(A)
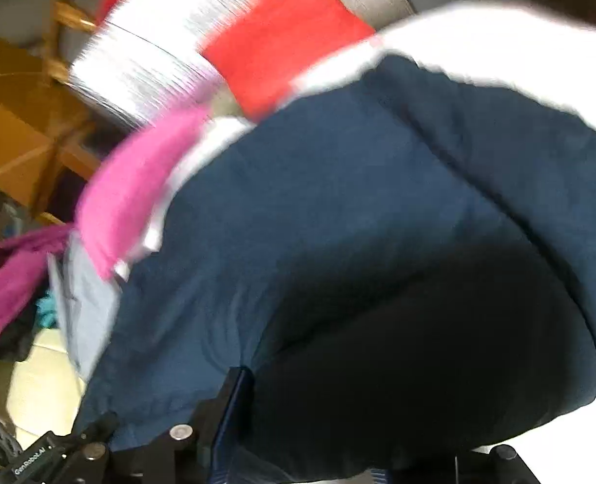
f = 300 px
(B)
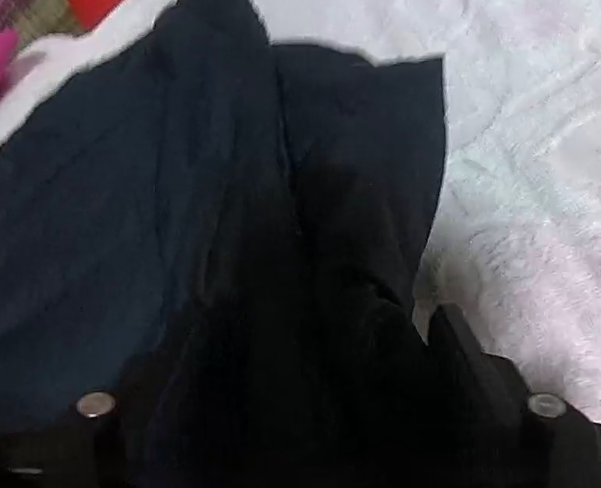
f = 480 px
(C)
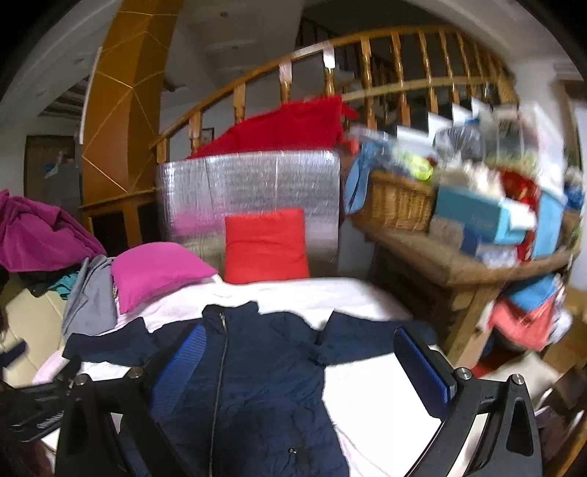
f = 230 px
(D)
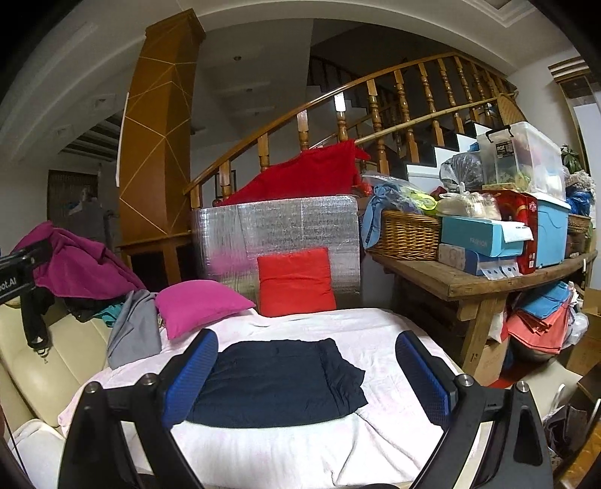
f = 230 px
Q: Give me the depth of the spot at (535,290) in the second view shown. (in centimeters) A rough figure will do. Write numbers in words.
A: Fifteen centimetres.
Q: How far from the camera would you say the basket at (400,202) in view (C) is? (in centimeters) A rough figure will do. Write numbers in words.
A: Seventy-seven centimetres.
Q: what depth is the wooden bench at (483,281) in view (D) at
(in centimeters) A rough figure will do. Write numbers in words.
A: Fifty-eight centimetres.
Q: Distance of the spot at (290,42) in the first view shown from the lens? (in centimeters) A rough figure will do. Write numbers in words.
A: Sixty-three centimetres.
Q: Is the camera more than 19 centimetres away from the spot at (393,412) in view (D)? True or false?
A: True.
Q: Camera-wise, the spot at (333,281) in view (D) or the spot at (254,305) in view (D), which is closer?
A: The spot at (254,305) in view (D).
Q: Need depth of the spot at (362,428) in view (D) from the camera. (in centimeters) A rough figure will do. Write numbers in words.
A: Forty-three centimetres.
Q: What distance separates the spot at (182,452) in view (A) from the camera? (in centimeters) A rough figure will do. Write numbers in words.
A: Six centimetres.
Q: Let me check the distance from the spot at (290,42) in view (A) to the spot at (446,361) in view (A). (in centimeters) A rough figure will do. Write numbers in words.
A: Seventy-seven centimetres.
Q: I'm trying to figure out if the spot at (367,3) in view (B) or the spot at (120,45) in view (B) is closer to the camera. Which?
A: The spot at (367,3) in view (B).
